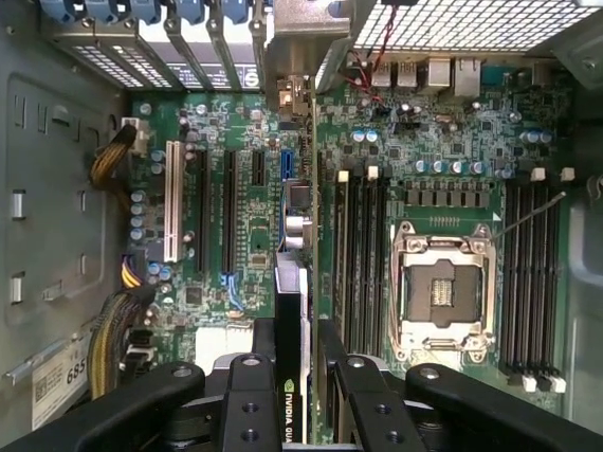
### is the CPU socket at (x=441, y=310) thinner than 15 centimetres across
Yes

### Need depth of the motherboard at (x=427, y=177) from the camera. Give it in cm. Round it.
About 30 centimetres from the camera.

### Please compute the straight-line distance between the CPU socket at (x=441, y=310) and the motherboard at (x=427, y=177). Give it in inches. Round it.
approx 4 inches

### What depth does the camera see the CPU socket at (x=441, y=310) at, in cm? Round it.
30 centimetres from the camera.

